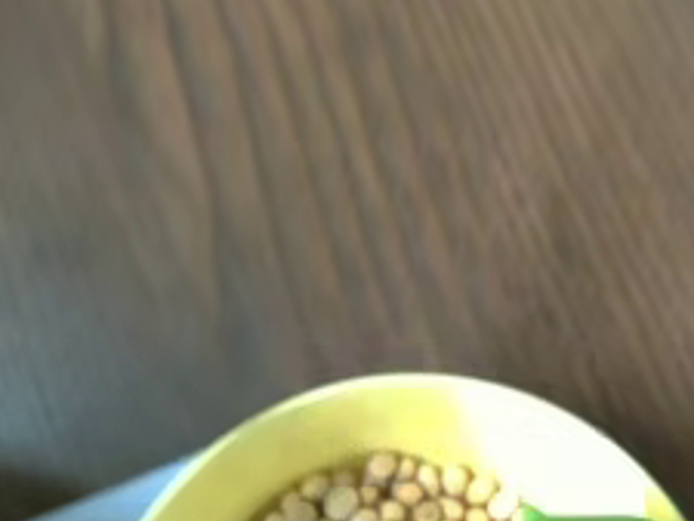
| direct distance pixel (260, 205)–pixel (374, 294) (centimeters) | 4.2 |
| distance camera to pixel (374, 294) (centimeters) | 28.3 |
| distance pixel (658, 356) to pixel (97, 491) (centimeters) | 15.6 |
| distance from camera to pixel (260, 205) (centimeters) | 29.2 |
| pixel (97, 491) camera range (centimeters) | 26.9 |
| depth to pixel (390, 106) (centimeters) | 30.0 |
| d(pixel (158, 47), pixel (272, 291)) (centimeters) | 8.2 |
